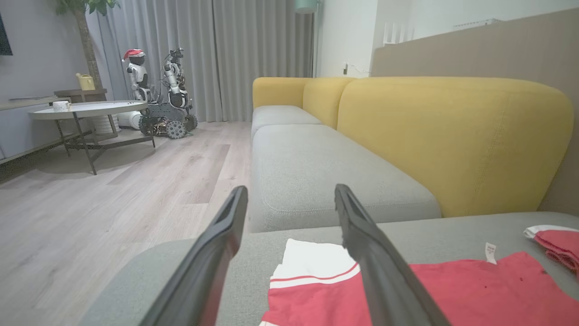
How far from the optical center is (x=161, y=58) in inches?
121.05

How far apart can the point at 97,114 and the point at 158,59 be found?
6.782ft

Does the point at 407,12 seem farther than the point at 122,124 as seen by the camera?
No

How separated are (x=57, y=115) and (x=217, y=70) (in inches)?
88.58

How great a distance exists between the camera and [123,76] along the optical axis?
3078mm

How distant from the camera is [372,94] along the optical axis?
114.7 centimetres

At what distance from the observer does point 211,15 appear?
2.978 meters

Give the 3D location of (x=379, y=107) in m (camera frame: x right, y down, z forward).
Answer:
(0.438, -0.318, 1.075)

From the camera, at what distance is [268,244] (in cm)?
42.4

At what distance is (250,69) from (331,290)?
352.1 cm

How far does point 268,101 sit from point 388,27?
149.5cm

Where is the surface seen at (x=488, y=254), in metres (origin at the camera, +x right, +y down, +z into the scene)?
(0.331, 0.136, 0.355)

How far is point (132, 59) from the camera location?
9.083 feet

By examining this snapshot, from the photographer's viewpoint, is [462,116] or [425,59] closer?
[462,116]

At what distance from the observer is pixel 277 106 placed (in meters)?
2.493

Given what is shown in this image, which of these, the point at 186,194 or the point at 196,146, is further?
the point at 196,146

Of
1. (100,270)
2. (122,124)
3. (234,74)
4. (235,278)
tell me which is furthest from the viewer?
(234,74)

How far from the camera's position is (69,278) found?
0.755 m

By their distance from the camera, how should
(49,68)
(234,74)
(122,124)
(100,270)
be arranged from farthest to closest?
(234,74)
(122,124)
(49,68)
(100,270)

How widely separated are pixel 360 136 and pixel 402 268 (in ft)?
4.214

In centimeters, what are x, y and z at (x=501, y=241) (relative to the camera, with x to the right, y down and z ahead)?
(41.3, 13.2, 41.2)

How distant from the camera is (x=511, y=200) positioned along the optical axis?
625mm

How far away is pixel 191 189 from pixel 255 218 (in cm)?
90.9
